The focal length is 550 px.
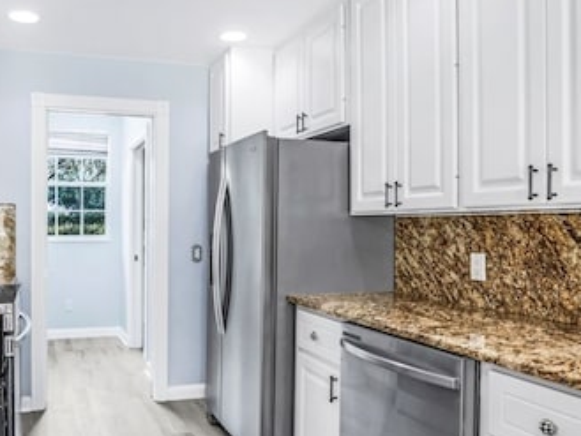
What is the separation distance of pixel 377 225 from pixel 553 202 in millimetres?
1175

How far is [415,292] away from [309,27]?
1.54 metres

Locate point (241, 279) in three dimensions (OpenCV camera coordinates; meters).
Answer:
(-0.27, 0.33, 2.95)

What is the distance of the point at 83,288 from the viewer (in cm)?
550

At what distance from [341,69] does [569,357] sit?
1.71 meters

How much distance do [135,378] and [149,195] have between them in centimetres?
147

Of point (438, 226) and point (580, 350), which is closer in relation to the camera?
point (580, 350)

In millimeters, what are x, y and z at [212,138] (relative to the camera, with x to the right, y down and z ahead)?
(-556, -555, 3846)

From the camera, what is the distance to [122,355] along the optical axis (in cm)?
488

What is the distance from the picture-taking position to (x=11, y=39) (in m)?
3.16

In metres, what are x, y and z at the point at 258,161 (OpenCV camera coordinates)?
(-0.17, -0.28, 2.77)

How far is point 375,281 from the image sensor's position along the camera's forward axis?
2951 mm

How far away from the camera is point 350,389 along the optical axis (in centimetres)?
224

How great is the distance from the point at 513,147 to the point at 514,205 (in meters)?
0.19

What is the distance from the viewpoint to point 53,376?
411 cm

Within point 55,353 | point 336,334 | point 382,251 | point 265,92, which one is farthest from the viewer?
point 55,353

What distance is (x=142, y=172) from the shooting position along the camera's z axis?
5209mm

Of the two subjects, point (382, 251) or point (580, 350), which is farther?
point (382, 251)

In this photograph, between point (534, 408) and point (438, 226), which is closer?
point (534, 408)

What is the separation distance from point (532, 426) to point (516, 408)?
6 centimetres

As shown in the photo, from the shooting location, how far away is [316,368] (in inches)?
101

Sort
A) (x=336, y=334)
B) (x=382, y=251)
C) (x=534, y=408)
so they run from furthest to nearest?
(x=382, y=251), (x=336, y=334), (x=534, y=408)

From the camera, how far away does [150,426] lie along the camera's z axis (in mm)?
3248
